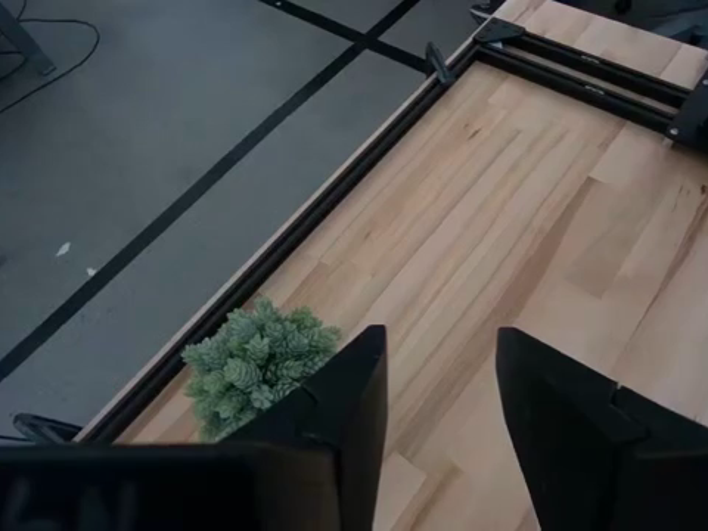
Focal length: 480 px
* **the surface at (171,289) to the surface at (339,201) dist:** 1.20 m
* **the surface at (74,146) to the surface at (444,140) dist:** 1.97 m
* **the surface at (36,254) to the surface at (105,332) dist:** 0.49 m
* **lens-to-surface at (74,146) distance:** 2.13 m
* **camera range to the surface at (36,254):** 1.87 m
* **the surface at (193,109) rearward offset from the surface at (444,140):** 1.43 m
